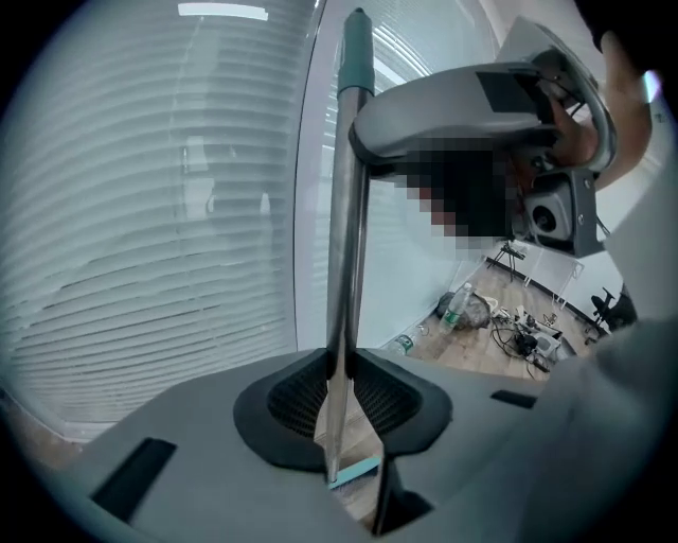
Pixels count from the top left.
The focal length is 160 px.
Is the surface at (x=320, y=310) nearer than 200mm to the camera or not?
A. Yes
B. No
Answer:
B
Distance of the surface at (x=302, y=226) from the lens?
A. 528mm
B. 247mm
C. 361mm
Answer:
B
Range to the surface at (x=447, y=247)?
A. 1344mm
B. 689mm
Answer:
B
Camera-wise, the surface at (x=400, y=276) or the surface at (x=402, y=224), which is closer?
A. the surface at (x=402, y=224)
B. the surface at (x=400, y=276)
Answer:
A
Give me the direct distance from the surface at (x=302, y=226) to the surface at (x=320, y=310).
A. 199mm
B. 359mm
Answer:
A
